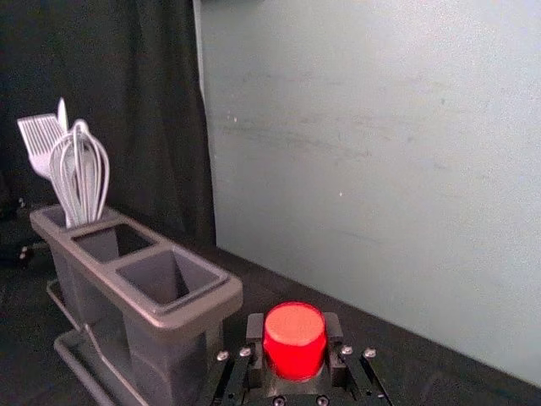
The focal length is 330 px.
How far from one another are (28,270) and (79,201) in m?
0.301

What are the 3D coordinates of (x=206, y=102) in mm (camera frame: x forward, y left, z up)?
(933, 178, 283)

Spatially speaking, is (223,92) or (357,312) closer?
(357,312)

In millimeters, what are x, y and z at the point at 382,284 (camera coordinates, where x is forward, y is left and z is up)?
(746, -253, -182)

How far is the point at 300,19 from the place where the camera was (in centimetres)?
69.0

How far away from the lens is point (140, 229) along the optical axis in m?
0.283

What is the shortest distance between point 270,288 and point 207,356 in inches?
11.21

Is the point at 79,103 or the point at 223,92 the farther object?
the point at 223,92

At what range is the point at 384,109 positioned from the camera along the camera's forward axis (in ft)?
2.093

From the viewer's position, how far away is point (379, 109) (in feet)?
2.108

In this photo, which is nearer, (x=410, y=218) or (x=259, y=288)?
(x=259, y=288)

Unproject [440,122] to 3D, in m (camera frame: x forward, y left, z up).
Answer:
(0.583, -0.301, 0.144)

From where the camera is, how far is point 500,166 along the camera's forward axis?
547 mm

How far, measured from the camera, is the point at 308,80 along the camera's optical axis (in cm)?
72.1

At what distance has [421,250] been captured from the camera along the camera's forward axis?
0.669 m

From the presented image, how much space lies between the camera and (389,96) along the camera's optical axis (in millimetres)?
624

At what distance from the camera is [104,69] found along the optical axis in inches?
31.16

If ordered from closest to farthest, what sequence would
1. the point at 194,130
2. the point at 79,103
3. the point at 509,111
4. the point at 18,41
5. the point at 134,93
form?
the point at 509,111, the point at 18,41, the point at 79,103, the point at 134,93, the point at 194,130

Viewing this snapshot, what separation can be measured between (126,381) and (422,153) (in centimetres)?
58.5

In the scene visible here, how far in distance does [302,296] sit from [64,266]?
0.293 m

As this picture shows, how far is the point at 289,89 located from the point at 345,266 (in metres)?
0.433

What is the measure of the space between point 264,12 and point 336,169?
38.7cm

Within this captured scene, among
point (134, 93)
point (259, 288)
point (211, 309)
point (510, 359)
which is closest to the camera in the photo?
point (211, 309)
